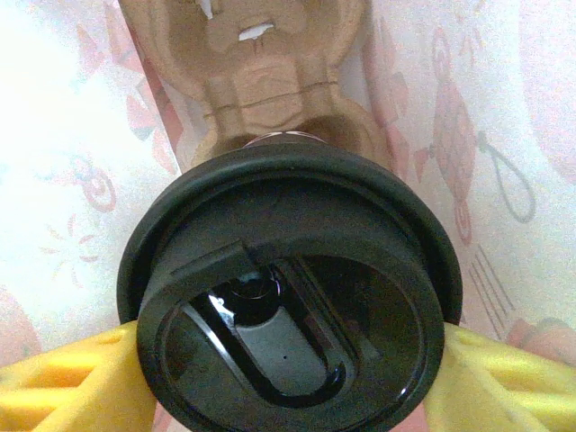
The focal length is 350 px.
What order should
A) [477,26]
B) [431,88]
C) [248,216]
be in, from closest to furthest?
[248,216], [477,26], [431,88]

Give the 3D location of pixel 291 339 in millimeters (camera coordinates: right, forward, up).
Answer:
(1, 77, -27)

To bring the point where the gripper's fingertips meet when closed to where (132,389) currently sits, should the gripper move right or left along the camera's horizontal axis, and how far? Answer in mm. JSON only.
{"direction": "left", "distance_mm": 35}

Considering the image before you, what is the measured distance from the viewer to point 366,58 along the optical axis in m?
0.208

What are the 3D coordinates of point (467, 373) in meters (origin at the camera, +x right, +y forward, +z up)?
(0.035, 0.068, -0.031)

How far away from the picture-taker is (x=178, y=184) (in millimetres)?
80

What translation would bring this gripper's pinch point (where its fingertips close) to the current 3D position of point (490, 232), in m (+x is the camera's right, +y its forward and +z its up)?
(0.064, 0.019, 0.028)

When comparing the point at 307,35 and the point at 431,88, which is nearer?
the point at 431,88

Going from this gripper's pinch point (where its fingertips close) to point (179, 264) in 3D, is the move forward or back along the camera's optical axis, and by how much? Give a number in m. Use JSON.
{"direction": "back", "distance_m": 0.024}

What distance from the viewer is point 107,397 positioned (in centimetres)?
6.6

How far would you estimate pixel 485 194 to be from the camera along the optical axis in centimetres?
11.1

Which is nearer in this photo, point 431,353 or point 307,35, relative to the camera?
point 431,353

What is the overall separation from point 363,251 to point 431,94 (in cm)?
9.9

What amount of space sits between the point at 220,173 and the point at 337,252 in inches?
1.20

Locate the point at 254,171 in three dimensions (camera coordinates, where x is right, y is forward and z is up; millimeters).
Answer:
(-7, 77, 10)

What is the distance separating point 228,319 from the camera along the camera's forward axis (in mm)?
76

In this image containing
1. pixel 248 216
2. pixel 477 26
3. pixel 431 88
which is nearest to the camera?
pixel 248 216

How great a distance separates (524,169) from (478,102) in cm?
2.6

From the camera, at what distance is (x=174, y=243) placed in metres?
0.078

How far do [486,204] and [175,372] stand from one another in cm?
10.2

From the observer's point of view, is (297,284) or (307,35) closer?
(297,284)

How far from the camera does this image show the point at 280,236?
0.212ft

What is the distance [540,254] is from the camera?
0.294 feet

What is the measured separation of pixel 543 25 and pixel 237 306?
0.278ft

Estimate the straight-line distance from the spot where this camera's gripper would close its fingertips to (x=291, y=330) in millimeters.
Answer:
20

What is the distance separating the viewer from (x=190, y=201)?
3.18 inches

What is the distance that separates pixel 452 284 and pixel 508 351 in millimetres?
19
